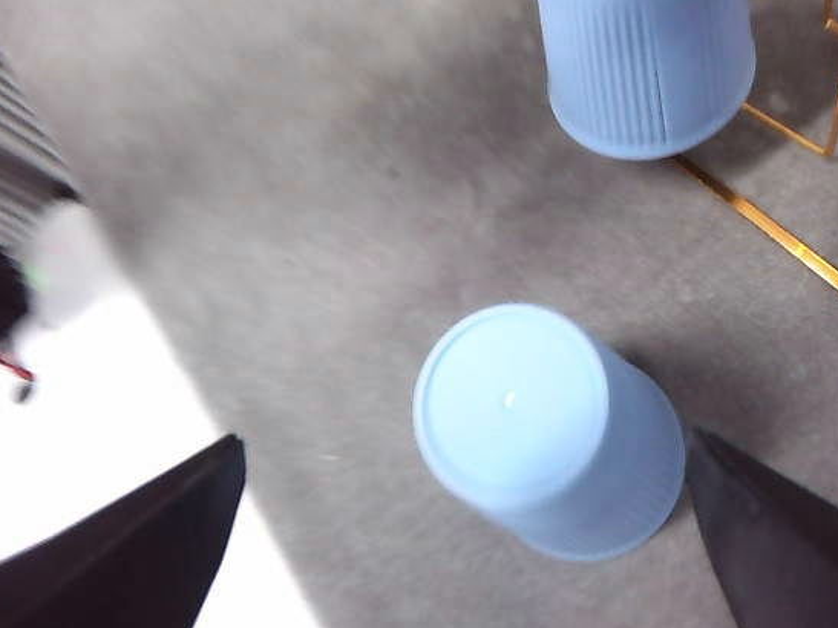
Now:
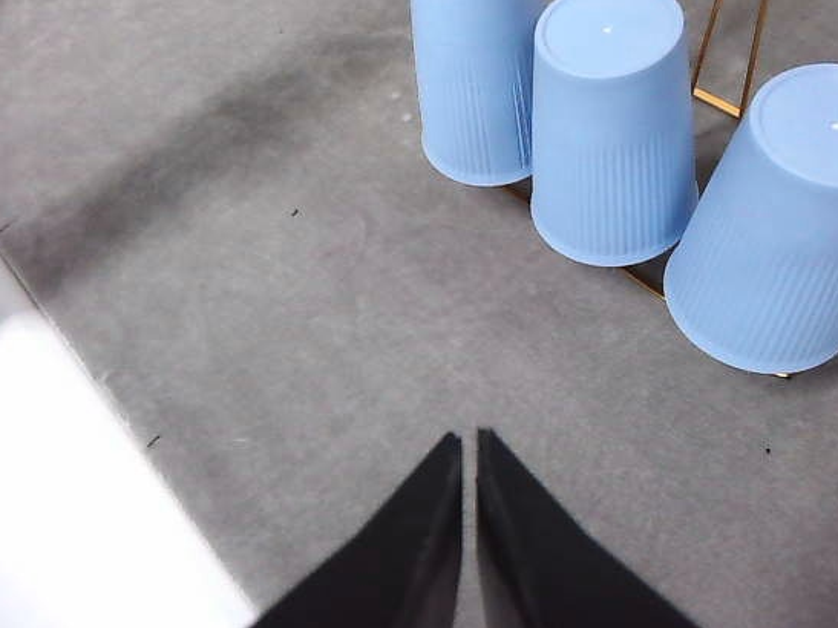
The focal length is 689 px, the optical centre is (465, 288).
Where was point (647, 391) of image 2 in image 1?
out of view
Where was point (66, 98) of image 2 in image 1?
[147, 22]
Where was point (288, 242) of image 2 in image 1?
[383, 212]
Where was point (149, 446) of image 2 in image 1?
hidden
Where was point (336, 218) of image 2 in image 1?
[438, 182]
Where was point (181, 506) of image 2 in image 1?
[266, 528]
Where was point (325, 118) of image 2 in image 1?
[428, 45]
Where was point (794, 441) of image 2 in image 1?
out of view
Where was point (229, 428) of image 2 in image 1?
[316, 441]
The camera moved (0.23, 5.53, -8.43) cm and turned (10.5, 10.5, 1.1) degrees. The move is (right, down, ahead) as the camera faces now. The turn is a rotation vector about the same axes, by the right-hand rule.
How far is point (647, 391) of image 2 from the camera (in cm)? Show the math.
In image 1: out of view, so can't triangulate
Depth ~ 34.2 cm
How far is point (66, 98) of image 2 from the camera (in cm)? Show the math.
In image 1: (147, 22)
Lens distortion: small
Corrected for the turn = (147, 22) rotated by (-10.5, -10.5, -1.1) degrees = (-4, 146)
Disparity in x = -4 - 66 = -70 px
Pixels from centre = -4 - 465 = -469 px
Depth = (focal length * move right - pixels from centre * move ahead) / disparity = (689 * 0.23 - (-469) * (-8.43)) / (-70) = (158.47 - 3953.67) / (-70) = -3795.2 / (-70) = 54.2 cm
